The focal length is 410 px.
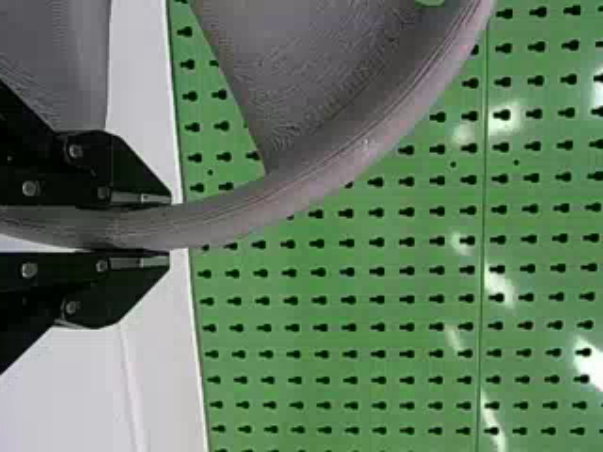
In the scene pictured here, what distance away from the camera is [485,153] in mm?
612

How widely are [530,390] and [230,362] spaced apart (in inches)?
20.47

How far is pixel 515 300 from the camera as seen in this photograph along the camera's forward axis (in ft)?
2.091

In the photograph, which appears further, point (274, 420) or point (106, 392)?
point (274, 420)

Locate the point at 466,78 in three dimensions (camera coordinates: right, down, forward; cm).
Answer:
(25.3, -22.7, 60.6)

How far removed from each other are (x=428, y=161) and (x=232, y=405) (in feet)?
1.807

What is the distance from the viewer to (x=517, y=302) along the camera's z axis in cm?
63.7

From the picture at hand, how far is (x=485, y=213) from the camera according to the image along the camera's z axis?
0.626 meters

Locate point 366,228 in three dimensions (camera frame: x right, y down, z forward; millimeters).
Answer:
(108, 5, 662)

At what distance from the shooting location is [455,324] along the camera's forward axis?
26.08 inches

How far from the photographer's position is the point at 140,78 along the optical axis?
1.919ft

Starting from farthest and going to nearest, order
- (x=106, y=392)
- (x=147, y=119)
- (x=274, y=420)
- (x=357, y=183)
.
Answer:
(x=274, y=420) → (x=357, y=183) → (x=147, y=119) → (x=106, y=392)

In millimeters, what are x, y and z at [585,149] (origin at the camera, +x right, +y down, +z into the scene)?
(436, -118, 590)

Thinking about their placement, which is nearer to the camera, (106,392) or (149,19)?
(106,392)

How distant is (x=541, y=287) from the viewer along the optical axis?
0.627 meters

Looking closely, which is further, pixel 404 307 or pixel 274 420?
pixel 274 420

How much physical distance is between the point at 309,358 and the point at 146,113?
1.546ft

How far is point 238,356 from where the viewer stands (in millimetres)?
732

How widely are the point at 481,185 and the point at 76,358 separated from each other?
0.584m

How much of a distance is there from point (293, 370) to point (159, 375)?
22.7 cm

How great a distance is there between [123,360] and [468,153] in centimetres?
56.4

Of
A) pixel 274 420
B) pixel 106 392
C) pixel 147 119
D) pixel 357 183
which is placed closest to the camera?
pixel 106 392

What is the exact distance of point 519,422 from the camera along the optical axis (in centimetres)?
66.5
